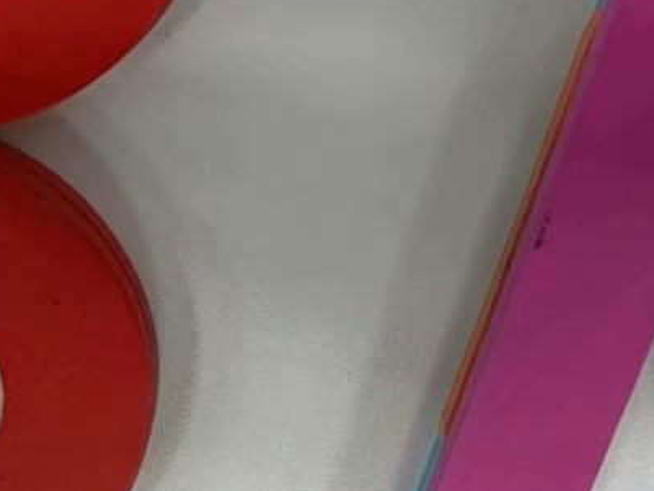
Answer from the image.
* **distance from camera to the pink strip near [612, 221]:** 13.3 centimeters.
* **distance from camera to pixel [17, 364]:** 13.8 centimeters.
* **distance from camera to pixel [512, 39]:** 13.5 centimeters.
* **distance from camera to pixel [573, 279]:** 13.5 centimeters.
